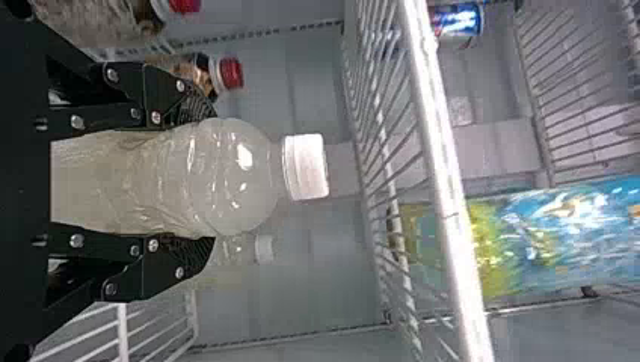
Could you estimate how far the spot at pixel <420, 113> is from the camera in centimetres?
=> About 16.9cm.
ok so the spot at pixel <219, 231> and the spot at pixel <503, 130>, which one is further away from the camera in this shot
=> The spot at pixel <503, 130>.
Between the spot at pixel <524, 258> and the spot at pixel <5, 180>, which is further from where the shot was taken?
=> The spot at pixel <524, 258>.
the depth at the spot at pixel <566, 157> in centimetres?
=> About 46.1cm.
Can you estimate how far the spot at pixel <420, 113> is from the spot at pixel <530, 118> in centimetres?
=> About 43.4cm.
